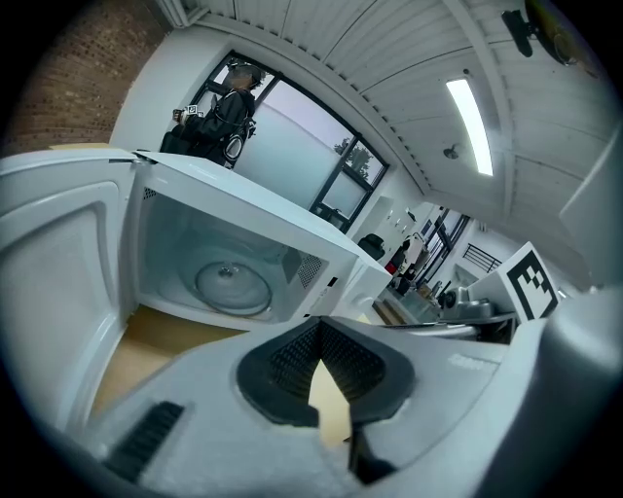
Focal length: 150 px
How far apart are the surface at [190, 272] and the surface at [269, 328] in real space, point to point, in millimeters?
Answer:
About 280mm.
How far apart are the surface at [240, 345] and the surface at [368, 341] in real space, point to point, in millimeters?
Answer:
About 69mm.
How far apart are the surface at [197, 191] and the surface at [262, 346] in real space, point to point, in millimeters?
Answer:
About 173mm.
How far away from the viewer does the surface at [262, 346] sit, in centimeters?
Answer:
About 7cm.
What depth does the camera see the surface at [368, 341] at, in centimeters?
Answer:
About 7cm.
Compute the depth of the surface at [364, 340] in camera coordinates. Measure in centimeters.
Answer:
About 7cm.
